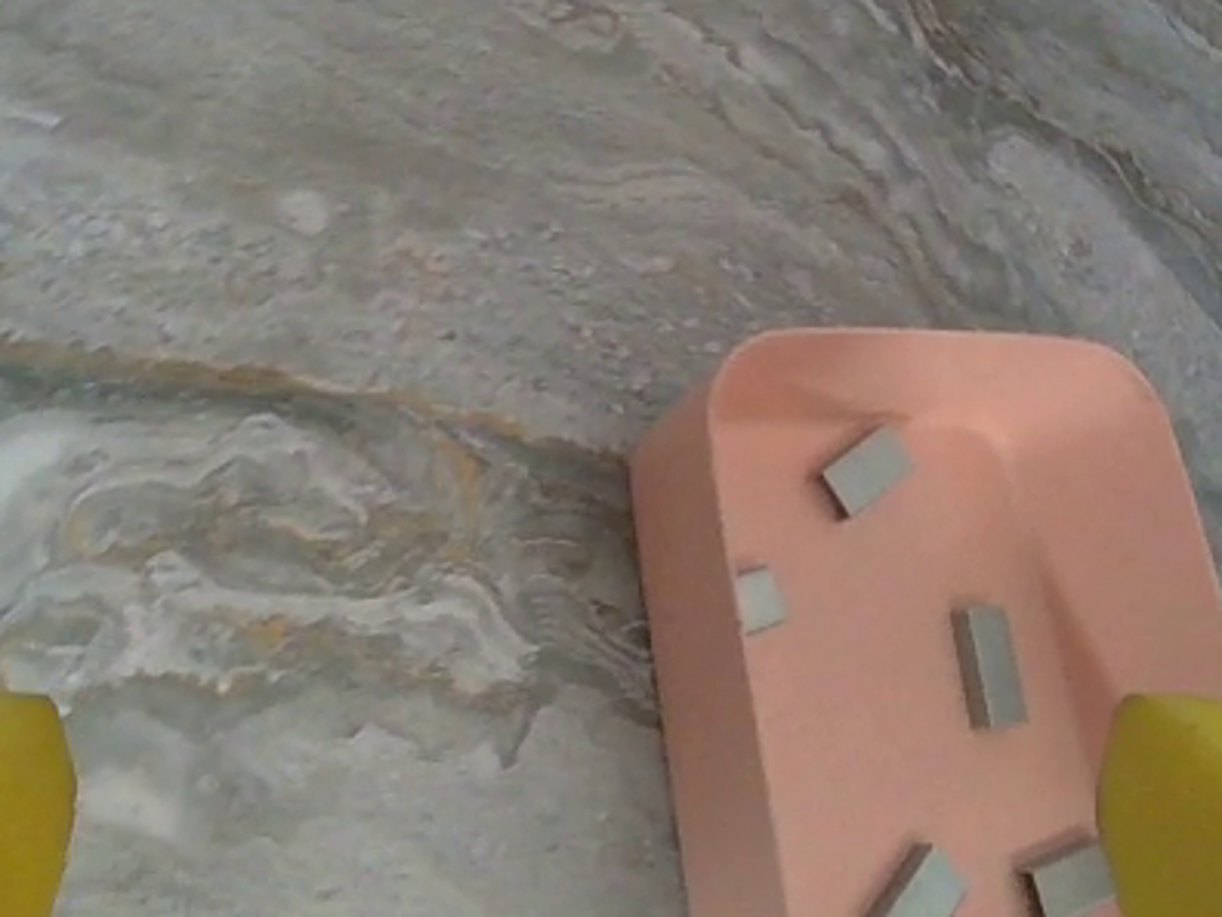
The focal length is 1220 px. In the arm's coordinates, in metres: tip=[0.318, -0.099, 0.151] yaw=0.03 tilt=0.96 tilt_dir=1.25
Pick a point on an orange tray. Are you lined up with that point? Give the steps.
Orange tray: pixel (822, 745)
Where the gripper would land if lowered straight down: (227, 819)
Error right in the picture ≈ 0.125 m
Error up in the picture ≈ 0.017 m
Picture right, in the arm's axes = (cos(yaw), sin(yaw)) = (cos(0.03), sin(0.03)) = (1.000, 0.030)
Picture up, in the arm's axes = (-sin(yaw), cos(yaw)) = (-0.030, 1.000)
Move = error right * picture right + error up * picture up = 0.125 * (1.000, 0.030) + 0.017 * (-0.030, 1.000) = (0.124, 0.021) m
New position = tip + move = (0.318, -0.099) + (0.124, 0.021) = (0.442, -0.078) m
Length of the move = sqrt(0.124^2 + 0.021^2) = 0.126 m
Lined up (within 0.02 m)? 0.126 >= 0.02, so no
